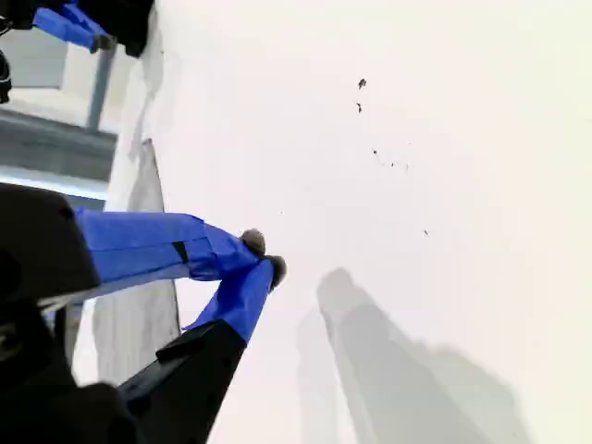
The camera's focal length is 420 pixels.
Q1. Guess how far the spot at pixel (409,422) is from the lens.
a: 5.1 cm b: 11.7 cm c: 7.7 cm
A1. b: 11.7 cm

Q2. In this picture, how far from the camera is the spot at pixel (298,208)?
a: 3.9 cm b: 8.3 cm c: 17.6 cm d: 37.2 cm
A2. c: 17.6 cm

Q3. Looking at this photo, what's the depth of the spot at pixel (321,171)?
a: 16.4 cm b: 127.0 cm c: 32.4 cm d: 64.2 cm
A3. a: 16.4 cm

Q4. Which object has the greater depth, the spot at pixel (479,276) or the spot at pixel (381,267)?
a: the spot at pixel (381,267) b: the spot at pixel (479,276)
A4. a: the spot at pixel (381,267)

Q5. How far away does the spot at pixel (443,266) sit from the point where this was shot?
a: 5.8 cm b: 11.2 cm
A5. b: 11.2 cm

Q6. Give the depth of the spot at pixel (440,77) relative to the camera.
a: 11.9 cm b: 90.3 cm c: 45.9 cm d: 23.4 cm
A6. a: 11.9 cm

